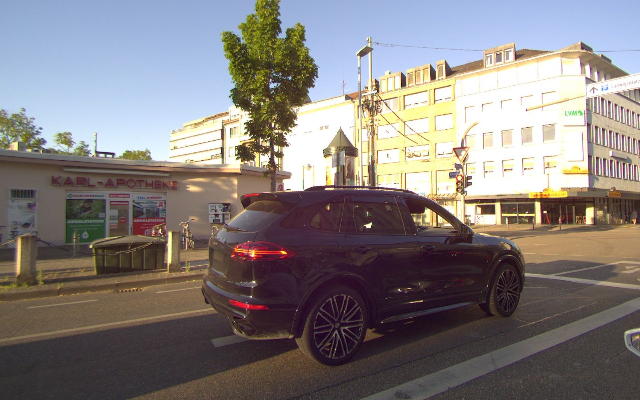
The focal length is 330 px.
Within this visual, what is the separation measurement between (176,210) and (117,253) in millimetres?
9745

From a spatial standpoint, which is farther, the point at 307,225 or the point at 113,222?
the point at 113,222

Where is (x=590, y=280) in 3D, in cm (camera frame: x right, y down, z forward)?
(550, 153, 673)

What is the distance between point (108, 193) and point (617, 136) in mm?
49894

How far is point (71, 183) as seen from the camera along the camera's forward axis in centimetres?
1532

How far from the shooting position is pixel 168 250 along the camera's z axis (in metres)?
8.34

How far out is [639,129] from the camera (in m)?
40.9

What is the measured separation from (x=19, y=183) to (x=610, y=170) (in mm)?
49621

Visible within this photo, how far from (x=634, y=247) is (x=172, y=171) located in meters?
20.3

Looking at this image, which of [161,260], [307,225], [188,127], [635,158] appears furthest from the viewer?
[188,127]

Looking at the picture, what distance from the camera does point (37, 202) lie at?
14554 mm

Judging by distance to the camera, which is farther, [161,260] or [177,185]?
[177,185]

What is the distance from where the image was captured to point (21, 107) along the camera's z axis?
27.0 metres

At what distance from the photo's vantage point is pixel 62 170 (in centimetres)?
1515

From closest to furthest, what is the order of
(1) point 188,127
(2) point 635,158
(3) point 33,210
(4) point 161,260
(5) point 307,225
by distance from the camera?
1. (5) point 307,225
2. (4) point 161,260
3. (3) point 33,210
4. (2) point 635,158
5. (1) point 188,127

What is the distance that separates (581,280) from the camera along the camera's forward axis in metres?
6.75

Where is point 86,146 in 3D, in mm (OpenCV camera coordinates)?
(-26701, -6031, 37160)

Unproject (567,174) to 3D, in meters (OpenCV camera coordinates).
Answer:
(23.82, -2.66, 31.95)

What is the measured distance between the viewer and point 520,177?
3384cm

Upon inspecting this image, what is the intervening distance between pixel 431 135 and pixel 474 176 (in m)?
6.78

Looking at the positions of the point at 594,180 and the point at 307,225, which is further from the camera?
the point at 594,180

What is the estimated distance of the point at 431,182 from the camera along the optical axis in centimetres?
3901

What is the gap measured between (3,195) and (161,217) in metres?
6.13
